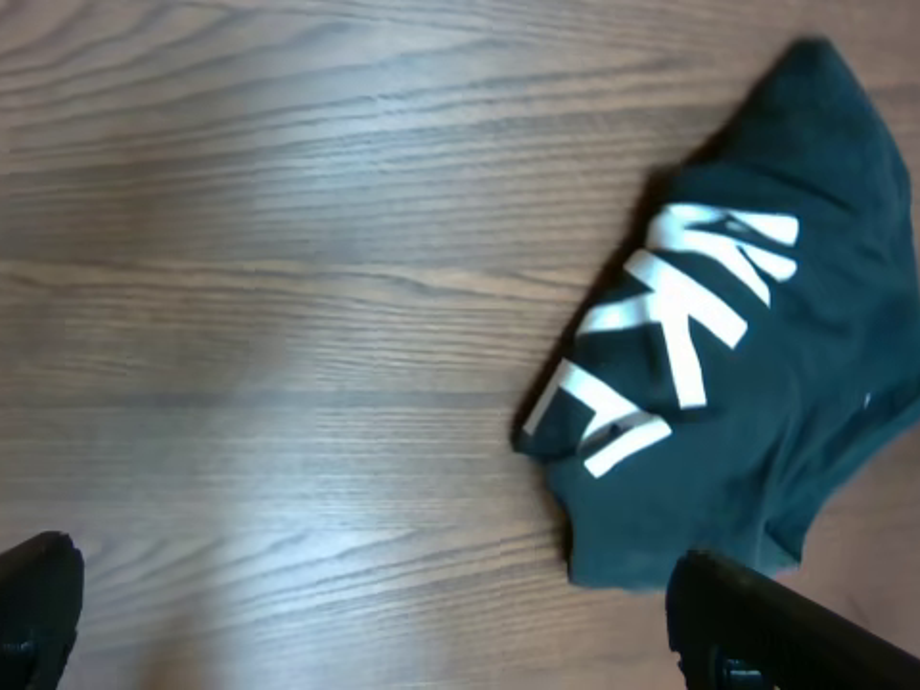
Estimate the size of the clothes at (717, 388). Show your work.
Physical size ≈ 29.1 cm
Opposite edges: (567, 567), (905, 165)
Size in pixels = √((905 − 567)² + (567 − 165)²) = 525 px
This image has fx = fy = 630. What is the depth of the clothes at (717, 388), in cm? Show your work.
Distance from the camera = focal length × physical size / size in pixels = 630 × 29.1 / 525 = 34.9 cm
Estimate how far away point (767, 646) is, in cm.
7.3
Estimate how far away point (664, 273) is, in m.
0.326
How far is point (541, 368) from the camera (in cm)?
37.5
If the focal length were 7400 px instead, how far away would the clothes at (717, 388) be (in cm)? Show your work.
Distance from the camera = focal length × physical size / size in pixels = 7400 × 29.1 / 525 = 410.2 cm
